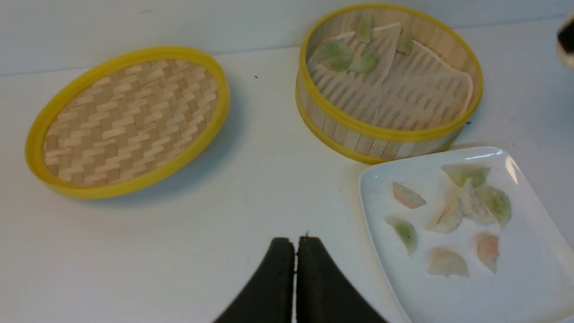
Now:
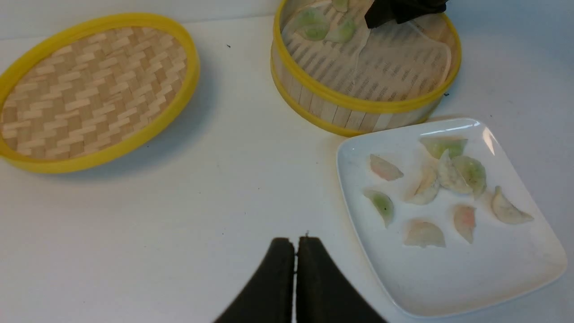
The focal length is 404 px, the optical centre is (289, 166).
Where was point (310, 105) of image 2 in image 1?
[333, 133]
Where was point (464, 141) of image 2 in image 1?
[487, 169]
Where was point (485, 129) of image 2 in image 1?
[508, 157]
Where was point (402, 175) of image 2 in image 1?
[424, 203]
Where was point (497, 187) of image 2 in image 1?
[521, 216]
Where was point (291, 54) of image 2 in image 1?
[316, 84]
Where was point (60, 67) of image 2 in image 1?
[99, 98]
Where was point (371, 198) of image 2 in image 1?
[393, 226]
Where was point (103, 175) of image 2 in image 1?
[137, 200]
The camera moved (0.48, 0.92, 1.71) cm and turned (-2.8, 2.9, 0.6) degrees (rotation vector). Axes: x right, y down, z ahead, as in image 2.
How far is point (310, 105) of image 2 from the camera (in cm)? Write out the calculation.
Match in image 1: (333, 133)
Lens distortion: small
With the camera's turn undone = (333, 133) rotated by (2.8, -2.9, -0.6) degrees = (312, 113)
Shift in y = 113 - 105 = 8 px, too small to triangulate
Depth by eye ≈ 53.5 cm
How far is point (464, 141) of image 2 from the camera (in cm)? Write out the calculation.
Match in image 1: (487, 169)
Lens distortion: small
With the camera's turn undone = (487, 169) rotated by (2.8, -2.9, -0.6) degrees = (462, 147)
Shift in y = 147 - 141 = 6 px, too small to triangulate
Depth by eye ≈ 56.2 cm
